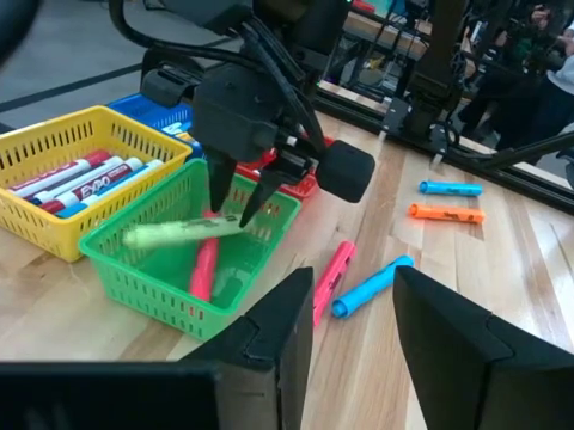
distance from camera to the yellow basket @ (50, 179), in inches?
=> 14.3 in.
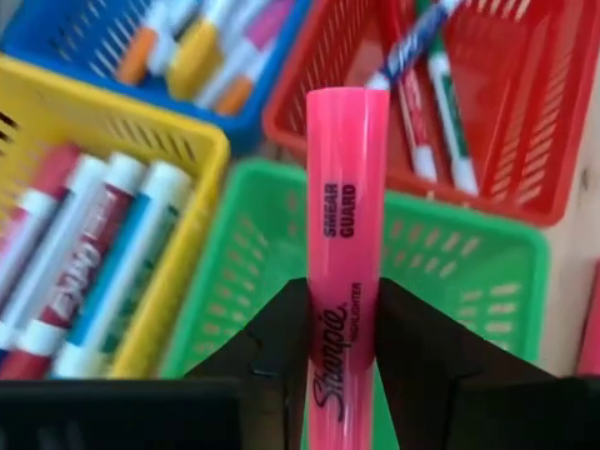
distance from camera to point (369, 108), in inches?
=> 3.3 in.
